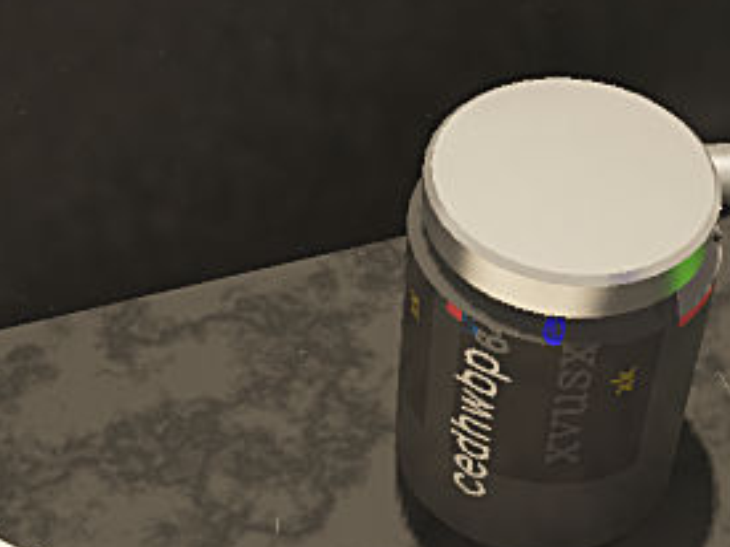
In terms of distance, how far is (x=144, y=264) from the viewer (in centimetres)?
56.4

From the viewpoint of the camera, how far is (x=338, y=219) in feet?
1.899

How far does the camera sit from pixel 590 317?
1.436 ft

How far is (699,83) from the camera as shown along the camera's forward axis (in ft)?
1.938

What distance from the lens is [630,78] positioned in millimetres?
578

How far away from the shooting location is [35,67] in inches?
19.52

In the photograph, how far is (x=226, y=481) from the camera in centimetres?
52.6

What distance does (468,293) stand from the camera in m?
0.445
